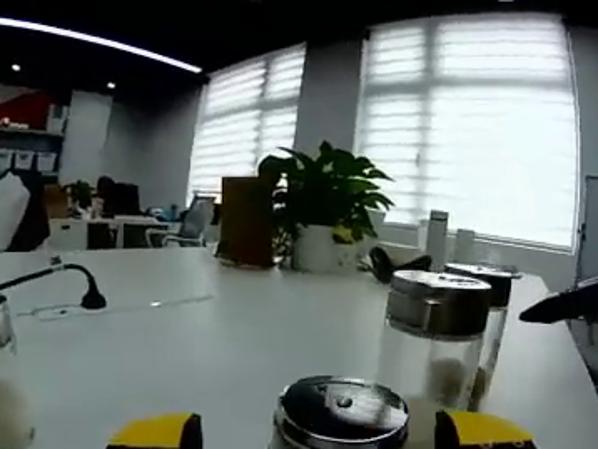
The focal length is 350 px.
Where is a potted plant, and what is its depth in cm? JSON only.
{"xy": [328, 194], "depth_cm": 91.7}
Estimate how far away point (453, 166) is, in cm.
229.8
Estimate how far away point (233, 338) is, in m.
0.392
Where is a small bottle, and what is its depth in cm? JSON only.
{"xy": [435, 311], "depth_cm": 15.2}
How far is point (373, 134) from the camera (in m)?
2.650
